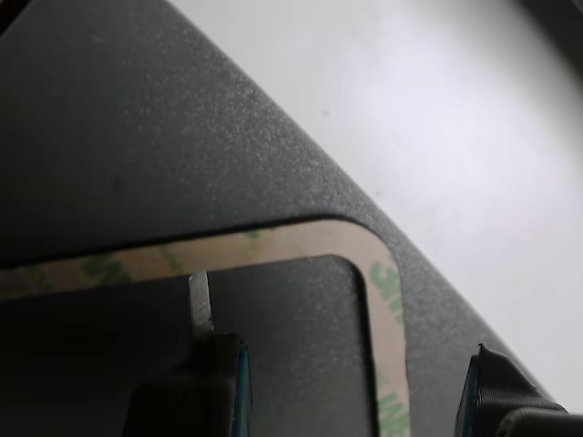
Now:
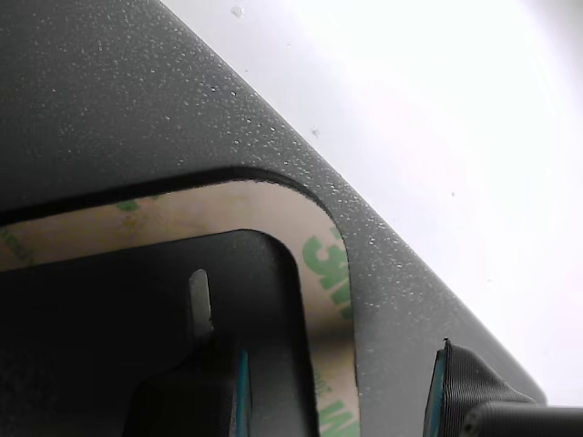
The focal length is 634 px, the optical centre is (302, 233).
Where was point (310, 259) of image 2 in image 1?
[374, 277]
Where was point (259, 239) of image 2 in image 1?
[340, 262]
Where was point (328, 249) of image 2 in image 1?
[386, 271]
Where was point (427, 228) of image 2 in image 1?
[456, 264]
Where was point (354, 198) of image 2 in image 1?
[405, 238]
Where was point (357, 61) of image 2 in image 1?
[404, 145]
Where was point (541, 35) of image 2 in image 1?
[531, 122]
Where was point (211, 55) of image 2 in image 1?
[310, 140]
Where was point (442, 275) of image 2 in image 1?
[468, 299]
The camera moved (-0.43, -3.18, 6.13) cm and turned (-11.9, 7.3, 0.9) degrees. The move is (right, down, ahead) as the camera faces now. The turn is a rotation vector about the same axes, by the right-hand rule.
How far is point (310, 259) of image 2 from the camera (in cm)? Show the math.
In image 1: (374, 277)
Lens distortion: small
Corrected for the turn = (374, 277) rotated by (11.9, -7.3, -0.9) degrees = (292, 144)
Parallax in y = 144 - 259 = -115 px
Pixels from centre = 144 - 233 = -89 px
Depth = (focal length · move down - pixels from centre · move ahead) / parallax = (634 · (-3.18) - (-89) · 6.13) / (-115) = (-2016.12 - (-545.57)) / (-115) = -1470.55 / (-115) = 12.8 cm
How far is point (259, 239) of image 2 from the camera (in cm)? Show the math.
In image 1: (340, 262)
Lens distortion: small
Corrected for the turn = (340, 262) rotated by (11.9, -7.3, -0.9) degrees = (258, 129)
Parallax in y = 129 - 239 = -110 px
Pixels from centre = 129 - 233 = -104 px
Depth = (focal length · move down - pixels from centre · move ahead) / parallax = (634 · (-3.18) - (-104) · 6.13) / (-110) = (-2016.12 - (-637.52)) / (-110) = -1378.6 / (-110) = 12.5 cm
